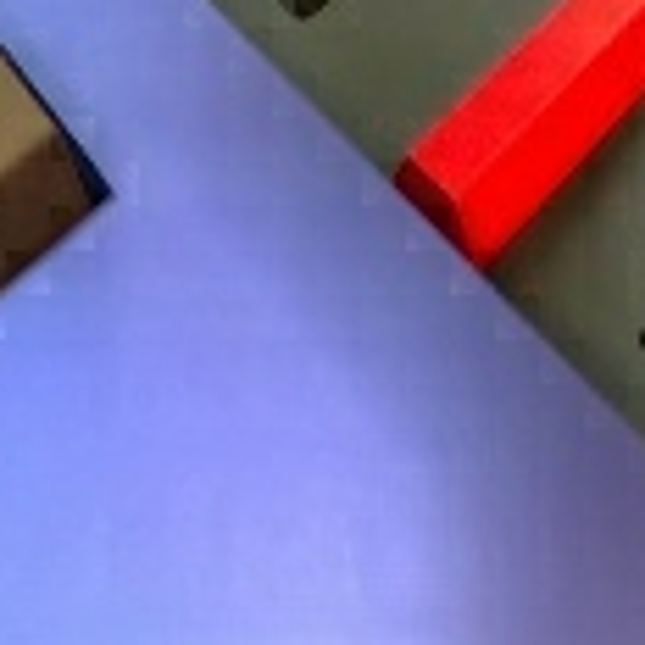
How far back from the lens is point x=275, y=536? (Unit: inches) Approx. 3.3 inches.
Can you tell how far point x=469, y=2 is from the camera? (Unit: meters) Approx. 0.195 meters.
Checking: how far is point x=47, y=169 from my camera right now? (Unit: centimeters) Approx. 9.9 centimeters.
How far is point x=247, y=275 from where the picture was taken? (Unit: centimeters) Approx. 9.8 centimeters.
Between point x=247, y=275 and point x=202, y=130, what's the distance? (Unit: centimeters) Approx. 1.9 centimeters.
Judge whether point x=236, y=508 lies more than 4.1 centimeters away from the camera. Yes.
